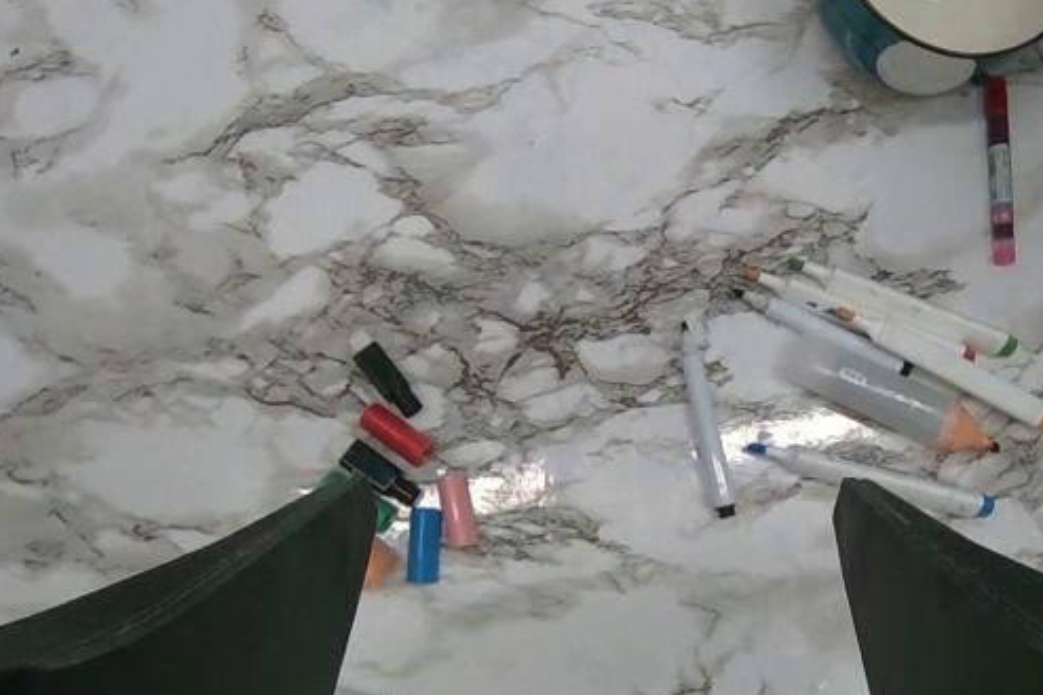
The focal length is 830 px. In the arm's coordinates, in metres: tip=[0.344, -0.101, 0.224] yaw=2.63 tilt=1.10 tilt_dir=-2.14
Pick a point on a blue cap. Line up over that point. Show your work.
Blue cap: pixel (425, 527)
Where the gripper would land: (568, 548)
Gap right in the image ≈ -0.059 m
Gap up in the image ≈ 0.008 m
Image right, in the arm's axes = (cos(yaw), sin(yaw)) = (cos(2.63), sin(2.63)) = (-0.872, 0.490)
Image up, in the arm's axes = (-sin(yaw), cos(yaw)) = (-0.490, -0.872)
Move = gap right × image right + gap up × image up = -0.059 × (-0.872, 0.490) + 0.008 × (-0.490, -0.872) = (0.048, -0.036) m
New position = tip + move = (0.344, -0.101) + (0.048, -0.036) = (0.392, -0.137) m
Length of the move = √(0.048² + (-0.036)²) = 0.060 m
Lined up already (within 0.02 m)? 0.060 ≥ 0.02, so no
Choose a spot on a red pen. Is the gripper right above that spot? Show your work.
Red pen: pixel (997, 89)
Where the gripper would land: (568, 548)
Gap right in the image ≈ 0.206 m
Gap up in the image ≈ 0.222 m
Image right, in the arm's axes = (cos(yaw), sin(yaw)) = (cos(2.63), sin(2.63)) = (-0.872, 0.490)
Image up, in the arm's axes = (-sin(yaw), cos(yaw)) = (-0.490, -0.872)
Move = gap right × image right + gap up × image up = 0.206 × (-0.872, 0.490) + 0.222 × (-0.490, -0.872) = (-0.288, -0.093) m
New position = tip + move = (0.344, -0.101) + (-0.288, -0.093) = (0.056, -0.194) m
Length of the move = √((-0.288)² + (-0.093)²) = 0.303 m
Lined up (within 0.02 m)? 0.303 ≥ 0.02, so no
